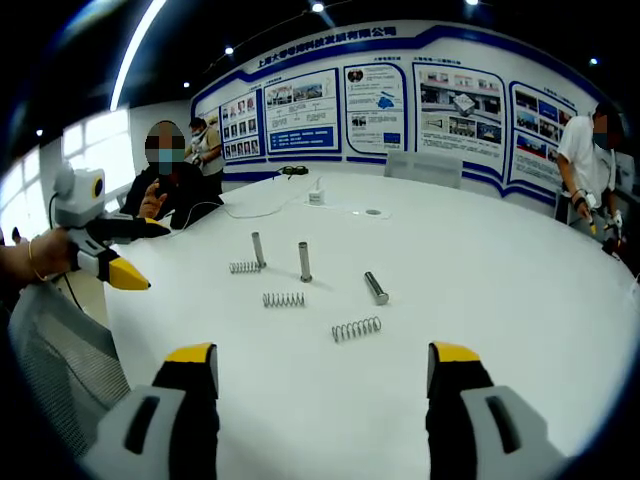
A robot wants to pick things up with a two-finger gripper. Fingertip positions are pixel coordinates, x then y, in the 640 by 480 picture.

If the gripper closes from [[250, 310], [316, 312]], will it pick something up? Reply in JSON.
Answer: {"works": false, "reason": "misses"}

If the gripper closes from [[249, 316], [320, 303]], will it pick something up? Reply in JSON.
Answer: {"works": false, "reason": "misses"}

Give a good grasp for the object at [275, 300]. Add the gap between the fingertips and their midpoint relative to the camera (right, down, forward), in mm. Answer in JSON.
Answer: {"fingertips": [[255, 305], [312, 296]], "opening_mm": 74, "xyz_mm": [-50, 67, 256]}

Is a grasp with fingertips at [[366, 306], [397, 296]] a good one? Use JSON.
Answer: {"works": true}

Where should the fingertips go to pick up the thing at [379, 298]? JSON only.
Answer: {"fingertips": [[362, 290], [384, 285]]}

